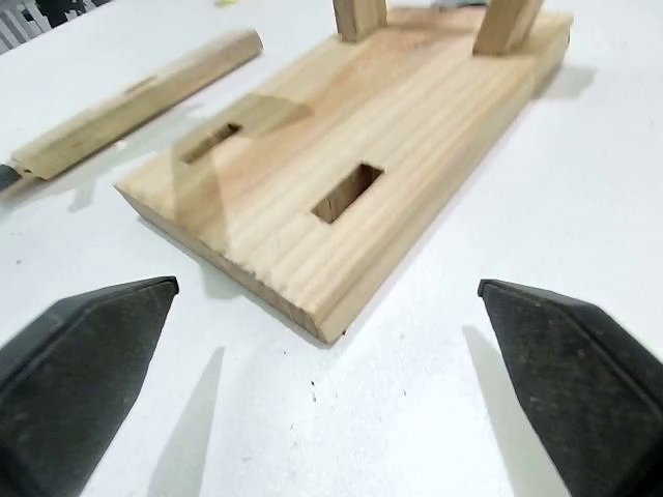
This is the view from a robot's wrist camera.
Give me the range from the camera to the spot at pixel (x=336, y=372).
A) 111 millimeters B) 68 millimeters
A)
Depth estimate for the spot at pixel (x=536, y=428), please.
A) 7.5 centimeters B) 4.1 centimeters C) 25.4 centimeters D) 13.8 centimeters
A)
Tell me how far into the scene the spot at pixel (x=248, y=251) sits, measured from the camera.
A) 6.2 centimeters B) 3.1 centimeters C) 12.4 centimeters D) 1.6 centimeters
C)
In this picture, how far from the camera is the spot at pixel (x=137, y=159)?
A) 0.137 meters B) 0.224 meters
B)
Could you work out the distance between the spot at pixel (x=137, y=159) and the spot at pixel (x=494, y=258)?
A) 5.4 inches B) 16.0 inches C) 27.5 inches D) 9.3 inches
D)
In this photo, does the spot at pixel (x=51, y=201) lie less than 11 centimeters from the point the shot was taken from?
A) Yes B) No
B)
